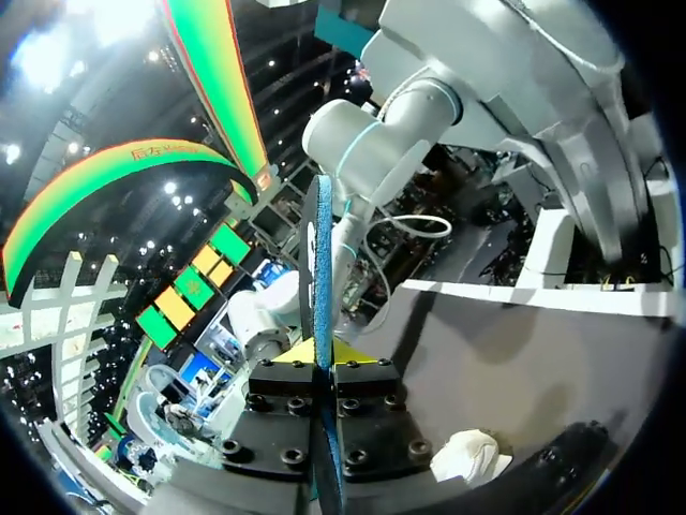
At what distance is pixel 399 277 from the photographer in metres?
2.769

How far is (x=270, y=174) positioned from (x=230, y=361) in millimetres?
5679

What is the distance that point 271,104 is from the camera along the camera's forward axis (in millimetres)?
4796

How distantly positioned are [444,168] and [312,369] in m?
3.982

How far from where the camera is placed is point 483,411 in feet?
0.869

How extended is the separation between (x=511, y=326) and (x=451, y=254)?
2.186 m

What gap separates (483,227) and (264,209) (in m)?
2.350

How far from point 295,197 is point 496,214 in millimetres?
2121

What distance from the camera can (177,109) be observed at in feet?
9.757

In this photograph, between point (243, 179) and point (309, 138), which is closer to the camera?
point (309, 138)

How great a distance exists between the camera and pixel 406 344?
25.41 inches

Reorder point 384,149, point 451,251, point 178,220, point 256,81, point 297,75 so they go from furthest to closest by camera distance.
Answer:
point 178,220 → point 297,75 → point 256,81 → point 451,251 → point 384,149

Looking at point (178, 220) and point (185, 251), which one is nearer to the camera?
point (178, 220)

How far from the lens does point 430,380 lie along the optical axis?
1.466 ft

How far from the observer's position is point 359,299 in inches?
114.03

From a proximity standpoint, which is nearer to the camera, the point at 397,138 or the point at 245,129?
the point at 397,138

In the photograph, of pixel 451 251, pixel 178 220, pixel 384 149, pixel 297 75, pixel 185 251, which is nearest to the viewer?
pixel 384 149

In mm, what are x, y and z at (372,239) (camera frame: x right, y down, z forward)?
(436, -201, 2649)

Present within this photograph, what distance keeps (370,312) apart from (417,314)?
7.383ft

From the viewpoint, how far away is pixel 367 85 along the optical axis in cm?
540.3

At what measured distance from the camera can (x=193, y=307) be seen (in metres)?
5.782

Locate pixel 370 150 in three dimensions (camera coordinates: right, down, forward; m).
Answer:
(0.050, -0.152, 0.298)

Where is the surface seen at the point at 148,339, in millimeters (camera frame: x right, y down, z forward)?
(-5817, 2571, 4917)
